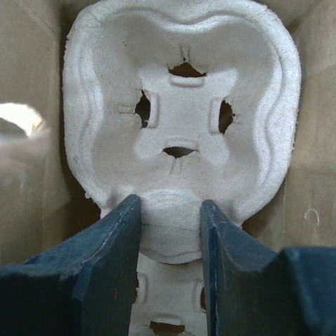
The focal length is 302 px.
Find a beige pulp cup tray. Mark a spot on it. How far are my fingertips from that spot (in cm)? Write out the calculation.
Where the fingertips would meet: pixel (170, 202), depth: about 14.9 cm
Beige pulp cup tray: pixel (182, 126), depth: about 17.0 cm
Ahead = object depth - fingertip depth = 17.0 - 14.9 = 2.1 cm
Right of the fingertips: about 0.6 cm
Down from the fingertips: about -4.1 cm
Straight-line distance = sqrt(ahead^2 + right^2 + down^2) = sqrt(2.1^2 + 0.6^2 + (-4.1)^2) = 4.6 cm
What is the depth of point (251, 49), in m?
0.135
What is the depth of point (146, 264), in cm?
16.8
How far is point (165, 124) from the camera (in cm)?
17.0
